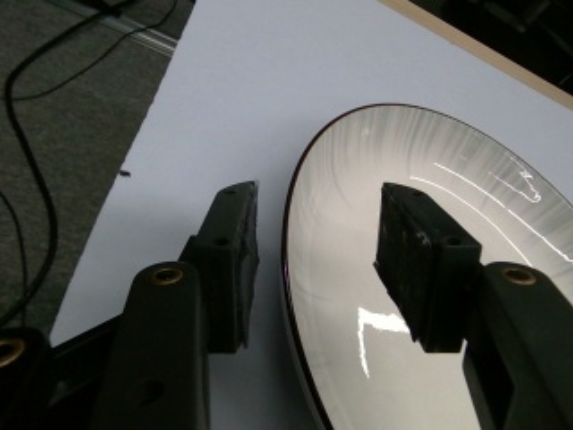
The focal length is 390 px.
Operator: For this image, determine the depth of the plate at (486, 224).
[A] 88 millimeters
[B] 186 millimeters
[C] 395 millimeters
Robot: B
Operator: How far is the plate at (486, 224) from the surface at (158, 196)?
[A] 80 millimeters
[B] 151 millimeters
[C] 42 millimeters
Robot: B
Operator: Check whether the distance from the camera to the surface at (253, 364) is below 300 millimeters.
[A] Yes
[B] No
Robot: A
